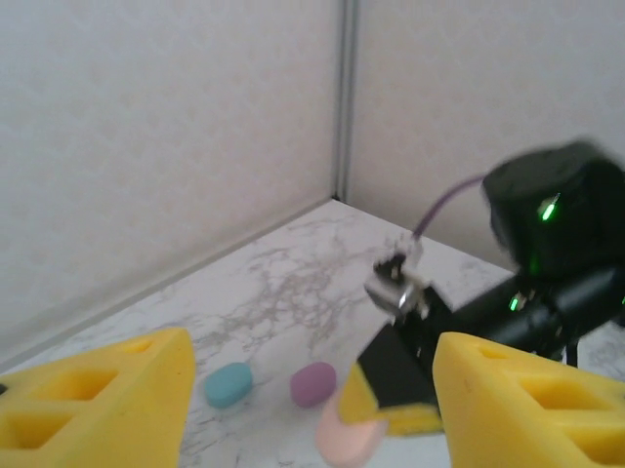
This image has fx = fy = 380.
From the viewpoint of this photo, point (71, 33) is 43.5cm away.
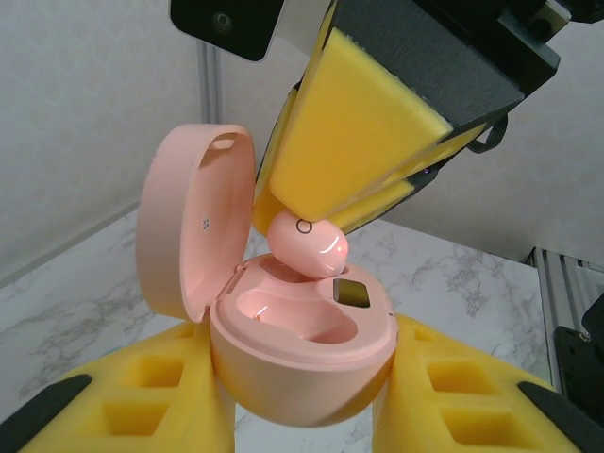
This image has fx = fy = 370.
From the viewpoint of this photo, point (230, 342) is 6.4cm away.
